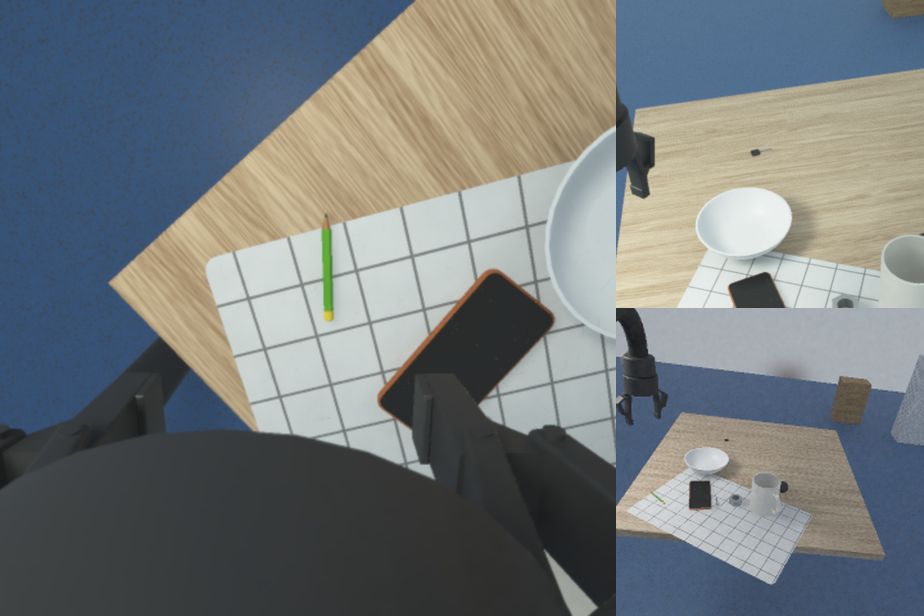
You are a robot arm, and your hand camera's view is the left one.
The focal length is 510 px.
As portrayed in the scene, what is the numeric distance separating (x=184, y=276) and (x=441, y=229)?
0.681 ft

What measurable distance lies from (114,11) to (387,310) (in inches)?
42.00

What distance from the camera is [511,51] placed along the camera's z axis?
14.04 inches

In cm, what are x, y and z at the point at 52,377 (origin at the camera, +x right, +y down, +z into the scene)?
(-67.1, 18.5, 137.0)

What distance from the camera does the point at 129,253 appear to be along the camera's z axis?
126.4cm

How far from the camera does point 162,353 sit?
92.3 centimetres

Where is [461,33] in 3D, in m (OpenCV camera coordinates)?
(0.108, -0.193, 0.355)

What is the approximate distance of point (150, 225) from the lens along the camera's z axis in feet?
4.075

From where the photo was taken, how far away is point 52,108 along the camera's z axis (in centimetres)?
118.0

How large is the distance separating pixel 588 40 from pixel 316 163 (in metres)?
0.209

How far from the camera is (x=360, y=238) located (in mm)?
399

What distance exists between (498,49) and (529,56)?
0.023 m

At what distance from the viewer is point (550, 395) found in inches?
16.80

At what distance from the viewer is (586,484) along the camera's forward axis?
9.1 cm

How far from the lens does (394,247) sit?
39.9 centimetres

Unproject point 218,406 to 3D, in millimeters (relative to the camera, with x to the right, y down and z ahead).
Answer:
(-237, 262, 1367)
